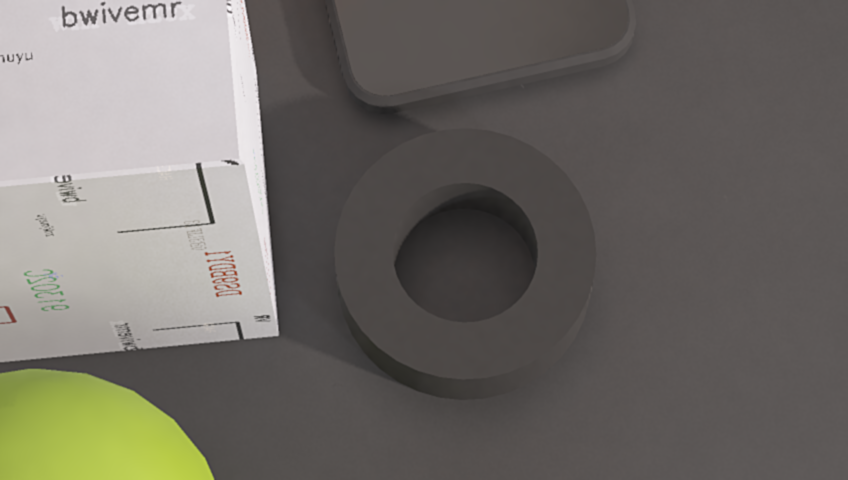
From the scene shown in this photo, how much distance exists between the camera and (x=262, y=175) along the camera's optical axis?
0.62 m

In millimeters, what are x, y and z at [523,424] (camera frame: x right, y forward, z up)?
(22, 622, -41)

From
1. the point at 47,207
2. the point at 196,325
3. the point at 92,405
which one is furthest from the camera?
the point at 196,325

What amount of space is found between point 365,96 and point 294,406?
0.07m

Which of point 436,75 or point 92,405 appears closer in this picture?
point 92,405

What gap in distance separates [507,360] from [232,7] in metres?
0.12

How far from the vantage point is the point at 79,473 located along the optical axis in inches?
21.46

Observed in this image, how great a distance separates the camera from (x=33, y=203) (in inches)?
20.48

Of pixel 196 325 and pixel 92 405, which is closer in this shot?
pixel 92 405

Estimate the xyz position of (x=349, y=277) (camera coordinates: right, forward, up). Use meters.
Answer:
(-0.016, 0.612, -0.008)

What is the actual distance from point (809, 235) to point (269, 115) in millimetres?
126

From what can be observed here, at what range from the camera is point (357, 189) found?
0.62 meters

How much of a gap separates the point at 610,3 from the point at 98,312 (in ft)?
0.46

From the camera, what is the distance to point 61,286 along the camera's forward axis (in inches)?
22.57

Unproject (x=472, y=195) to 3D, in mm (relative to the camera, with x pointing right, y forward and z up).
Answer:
(11, 626, 10)

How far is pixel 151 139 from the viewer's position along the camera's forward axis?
0.51m

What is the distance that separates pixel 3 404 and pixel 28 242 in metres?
0.04

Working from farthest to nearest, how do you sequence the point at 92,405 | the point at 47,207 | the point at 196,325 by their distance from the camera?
the point at 196,325, the point at 92,405, the point at 47,207

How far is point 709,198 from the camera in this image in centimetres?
63.7

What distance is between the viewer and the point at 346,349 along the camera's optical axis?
62.7cm

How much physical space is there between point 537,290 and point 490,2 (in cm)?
7.3

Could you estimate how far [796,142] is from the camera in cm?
64.1

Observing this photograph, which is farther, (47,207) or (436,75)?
(436,75)
